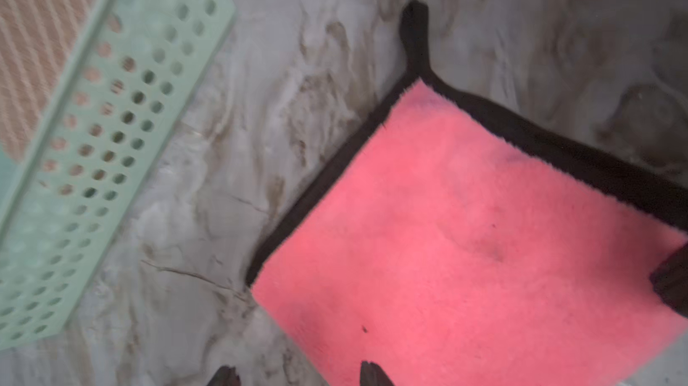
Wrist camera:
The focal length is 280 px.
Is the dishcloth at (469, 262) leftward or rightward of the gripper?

Right.

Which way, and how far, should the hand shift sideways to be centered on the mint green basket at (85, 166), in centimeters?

13.8 centimeters left.

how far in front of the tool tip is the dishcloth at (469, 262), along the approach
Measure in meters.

0.051 meters.

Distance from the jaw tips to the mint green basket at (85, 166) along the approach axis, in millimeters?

110 millimeters.

